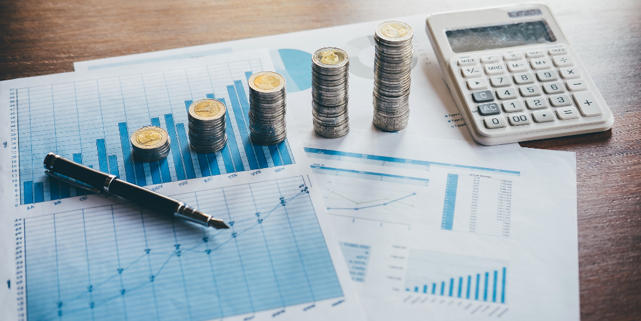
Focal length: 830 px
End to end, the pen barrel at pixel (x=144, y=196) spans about 4.5 cm.
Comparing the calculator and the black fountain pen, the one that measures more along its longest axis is the calculator.
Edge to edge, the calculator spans 10.3 cm.
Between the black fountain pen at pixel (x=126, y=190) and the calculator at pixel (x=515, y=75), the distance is 27.9 cm.
